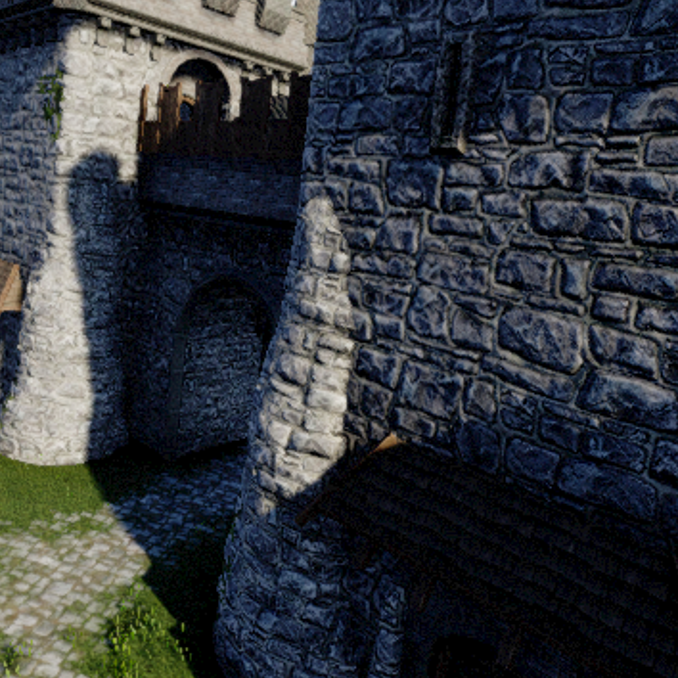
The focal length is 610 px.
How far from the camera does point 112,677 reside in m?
12.2

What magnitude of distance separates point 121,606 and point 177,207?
35.7 ft

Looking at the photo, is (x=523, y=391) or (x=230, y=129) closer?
(x=523, y=391)

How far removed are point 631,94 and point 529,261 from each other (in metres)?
2.55

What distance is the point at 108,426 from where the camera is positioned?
20463 millimetres

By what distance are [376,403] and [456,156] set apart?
440 centimetres

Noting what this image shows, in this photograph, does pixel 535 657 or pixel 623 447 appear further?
pixel 535 657

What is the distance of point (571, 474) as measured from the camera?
902 cm

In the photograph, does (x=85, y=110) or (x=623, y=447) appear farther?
(x=85, y=110)

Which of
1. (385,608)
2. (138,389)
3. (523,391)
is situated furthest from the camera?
(138,389)

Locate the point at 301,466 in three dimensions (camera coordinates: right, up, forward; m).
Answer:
(-0.73, -2.22, 11.65)

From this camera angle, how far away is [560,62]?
27.2 feet

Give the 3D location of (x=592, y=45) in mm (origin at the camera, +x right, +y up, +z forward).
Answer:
(3407, 3984, 7988)

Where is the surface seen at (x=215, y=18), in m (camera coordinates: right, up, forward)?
(-4.36, 11.32, 19.84)

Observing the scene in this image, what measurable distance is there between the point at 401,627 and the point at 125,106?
54.1 feet

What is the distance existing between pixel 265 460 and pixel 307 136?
20.4 ft

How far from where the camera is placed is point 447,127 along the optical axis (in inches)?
372

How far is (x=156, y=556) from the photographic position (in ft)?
51.8

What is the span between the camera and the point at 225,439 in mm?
22620

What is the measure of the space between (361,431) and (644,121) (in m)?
6.62

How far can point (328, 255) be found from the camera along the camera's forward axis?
1117 cm

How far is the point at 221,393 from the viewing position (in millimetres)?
21928

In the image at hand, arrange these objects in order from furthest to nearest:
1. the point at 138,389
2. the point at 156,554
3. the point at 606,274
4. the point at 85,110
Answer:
the point at 138,389 → the point at 85,110 → the point at 156,554 → the point at 606,274
